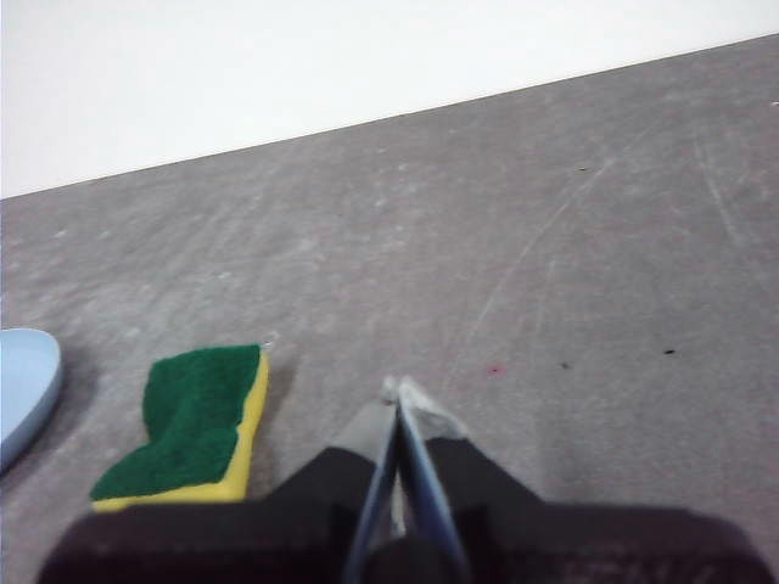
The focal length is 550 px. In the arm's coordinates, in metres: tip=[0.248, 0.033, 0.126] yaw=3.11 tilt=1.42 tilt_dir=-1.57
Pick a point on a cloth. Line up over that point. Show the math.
Cloth: at (196, 426)
Spot straight below the gripper: below the image
Offset right in the image ≈ -0.119 m
Offset up in the image ≈ 0.102 m
Image right, in the arm's axes = (cos(yaw), sin(yaw)) = (cos(3.11), sin(3.11)) = (-1.000, 0.032)
Image up, in the arm's axes = (-sin(yaw), cos(yaw)) = (-0.032, -1.000)
Move = offset right × image right + offset up × image up = -0.119 × (-1.000, 0.032) + 0.102 × (-0.032, -1.000) = (0.116, -0.106) m
Target = tip + move = (0.248, 0.033) + (0.116, -0.106) = (0.364, -0.073) m
Distance to move = √(0.116² + (-0.106)²) = 0.157 m
Lined up before the move (within 0.02 m)? 0.157 ≥ 0.02, so no
